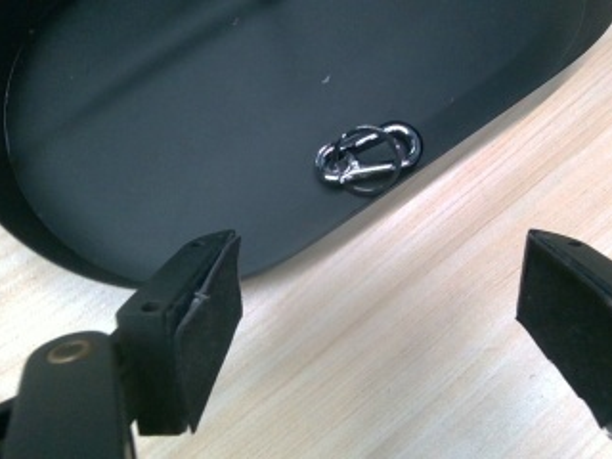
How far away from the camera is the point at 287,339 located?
17.6 centimetres

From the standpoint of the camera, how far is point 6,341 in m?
0.17

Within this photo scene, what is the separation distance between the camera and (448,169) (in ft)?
0.62

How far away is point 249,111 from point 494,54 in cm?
12.2

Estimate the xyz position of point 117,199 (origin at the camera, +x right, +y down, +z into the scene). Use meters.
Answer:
(-0.078, -0.012, 0.180)

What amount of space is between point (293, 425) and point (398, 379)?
4.8 centimetres

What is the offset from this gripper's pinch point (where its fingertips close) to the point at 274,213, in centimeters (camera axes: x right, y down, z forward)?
(-3.2, -1.5, 7.0)

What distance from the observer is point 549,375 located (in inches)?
7.09

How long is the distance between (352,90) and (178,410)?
0.516 feet

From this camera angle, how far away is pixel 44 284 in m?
0.17

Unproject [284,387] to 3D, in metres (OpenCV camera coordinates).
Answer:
(-0.009, 0.066, 0.174)

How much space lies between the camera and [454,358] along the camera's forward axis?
17.9cm

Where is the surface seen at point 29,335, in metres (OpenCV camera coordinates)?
(-0.108, 0.042, 0.172)

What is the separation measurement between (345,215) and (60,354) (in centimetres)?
13.3

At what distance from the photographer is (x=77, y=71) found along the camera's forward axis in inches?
7.29

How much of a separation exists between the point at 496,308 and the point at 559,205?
6.0 centimetres

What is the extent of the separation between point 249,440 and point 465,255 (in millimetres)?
122

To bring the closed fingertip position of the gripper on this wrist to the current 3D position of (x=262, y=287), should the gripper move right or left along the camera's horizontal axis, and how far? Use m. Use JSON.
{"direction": "left", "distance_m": 0.037}

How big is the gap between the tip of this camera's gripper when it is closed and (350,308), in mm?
72

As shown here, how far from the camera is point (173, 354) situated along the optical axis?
0.07 meters

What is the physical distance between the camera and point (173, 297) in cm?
7.3

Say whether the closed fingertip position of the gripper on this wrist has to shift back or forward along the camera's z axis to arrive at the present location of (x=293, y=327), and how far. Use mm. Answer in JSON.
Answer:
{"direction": "forward", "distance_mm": 65}
